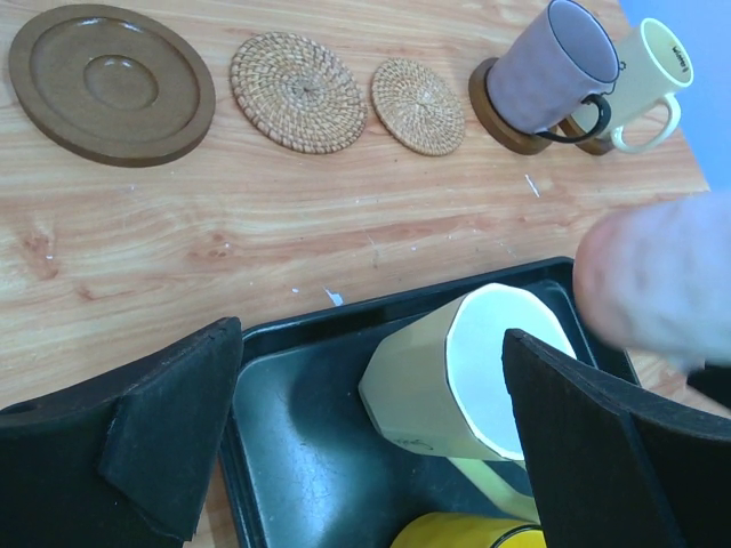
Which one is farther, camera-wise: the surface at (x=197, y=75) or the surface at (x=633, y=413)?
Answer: The surface at (x=197, y=75).
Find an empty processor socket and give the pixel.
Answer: Not in the image.
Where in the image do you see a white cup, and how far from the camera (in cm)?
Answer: (x=457, y=377), 19.0 centimeters
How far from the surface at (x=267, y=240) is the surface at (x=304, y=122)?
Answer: 9.9 centimeters.
